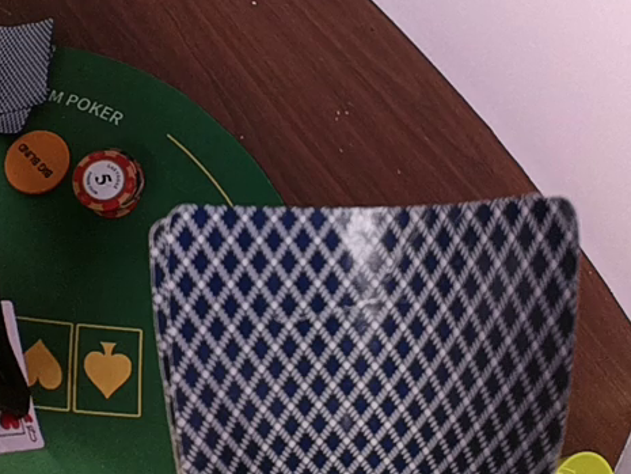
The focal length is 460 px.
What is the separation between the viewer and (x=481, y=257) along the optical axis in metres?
0.058

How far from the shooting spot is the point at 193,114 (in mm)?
337

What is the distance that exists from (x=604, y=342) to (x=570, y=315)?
18.72 inches

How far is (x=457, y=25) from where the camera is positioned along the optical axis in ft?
1.378

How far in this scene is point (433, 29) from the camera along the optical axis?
442mm

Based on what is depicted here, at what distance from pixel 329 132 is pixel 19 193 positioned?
0.811ft

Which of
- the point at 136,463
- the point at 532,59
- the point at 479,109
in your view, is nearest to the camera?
the point at 136,463

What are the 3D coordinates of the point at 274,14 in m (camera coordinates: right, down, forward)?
(-0.041, -0.212, 0.404)

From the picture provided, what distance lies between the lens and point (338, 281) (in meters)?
0.061

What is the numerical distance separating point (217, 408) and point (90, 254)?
25.7 centimetres

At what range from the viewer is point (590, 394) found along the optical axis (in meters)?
0.395

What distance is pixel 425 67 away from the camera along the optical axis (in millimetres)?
455

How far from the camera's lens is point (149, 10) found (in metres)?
0.355

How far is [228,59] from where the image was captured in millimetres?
368

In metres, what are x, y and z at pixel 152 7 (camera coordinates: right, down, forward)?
(-0.147, -0.202, 0.358)

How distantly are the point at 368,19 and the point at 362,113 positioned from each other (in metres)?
0.130

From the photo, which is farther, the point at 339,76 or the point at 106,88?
the point at 339,76

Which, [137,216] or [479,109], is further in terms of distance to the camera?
[479,109]

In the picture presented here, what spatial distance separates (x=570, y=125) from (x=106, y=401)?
1.501ft

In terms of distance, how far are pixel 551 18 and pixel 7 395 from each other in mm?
482

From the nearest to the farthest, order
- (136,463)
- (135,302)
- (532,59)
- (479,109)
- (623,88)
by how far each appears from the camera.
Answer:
(136,463)
(135,302)
(623,88)
(532,59)
(479,109)

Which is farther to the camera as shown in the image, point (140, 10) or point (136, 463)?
point (140, 10)

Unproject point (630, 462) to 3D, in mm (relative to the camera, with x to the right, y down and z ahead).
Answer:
(382, 284, 428)
